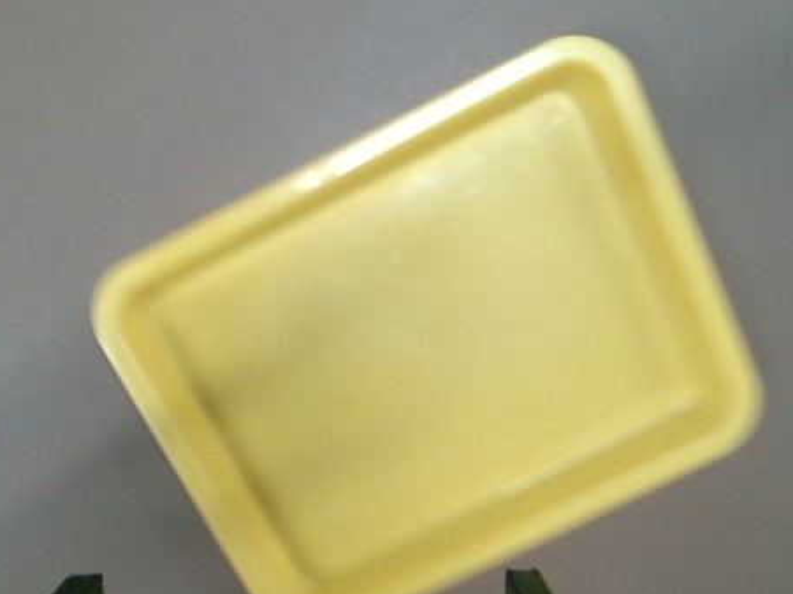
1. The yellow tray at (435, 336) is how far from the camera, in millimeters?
The distance from the camera to the yellow tray at (435, 336) is 420 millimeters.
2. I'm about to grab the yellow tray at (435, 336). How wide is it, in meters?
The span of the yellow tray at (435, 336) from edge to edge is 0.336 meters.
